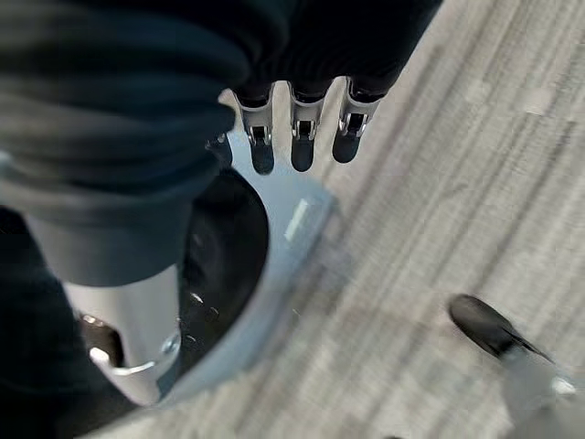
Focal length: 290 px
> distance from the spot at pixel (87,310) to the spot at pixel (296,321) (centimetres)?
68.8
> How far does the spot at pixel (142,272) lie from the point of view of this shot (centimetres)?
7.2
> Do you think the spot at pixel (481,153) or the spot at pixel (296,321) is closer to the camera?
spot at pixel (481,153)
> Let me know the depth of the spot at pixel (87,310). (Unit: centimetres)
7.5
